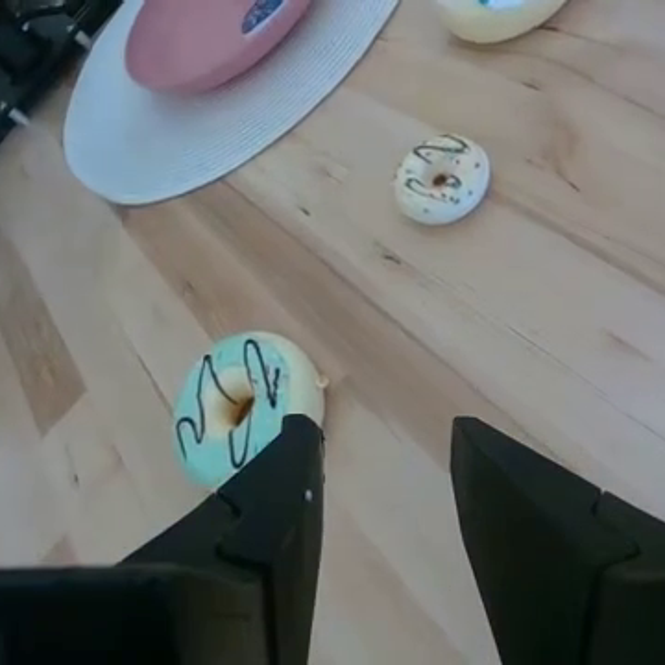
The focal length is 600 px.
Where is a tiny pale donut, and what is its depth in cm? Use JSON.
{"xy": [252, 385], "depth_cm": 28.9}
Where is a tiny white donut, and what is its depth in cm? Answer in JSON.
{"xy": [442, 176], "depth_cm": 29.8}
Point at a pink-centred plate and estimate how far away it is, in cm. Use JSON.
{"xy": [200, 39], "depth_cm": 49.5}
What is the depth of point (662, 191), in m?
0.256
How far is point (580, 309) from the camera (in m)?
0.253
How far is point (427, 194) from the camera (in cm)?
29.7
